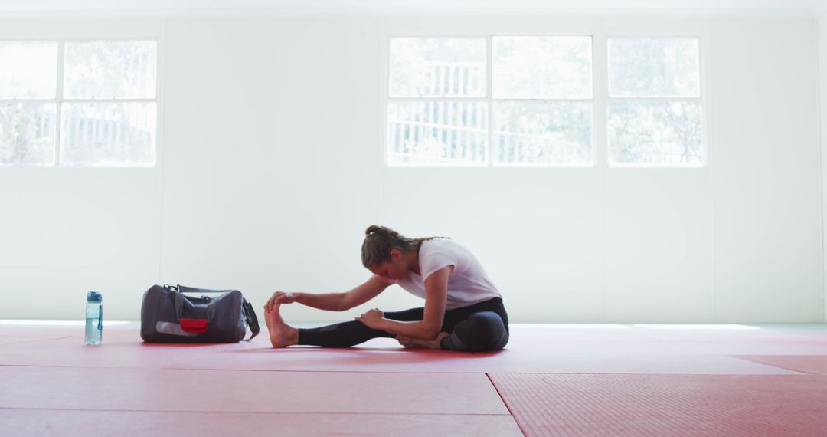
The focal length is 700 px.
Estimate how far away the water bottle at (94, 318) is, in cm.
380.5
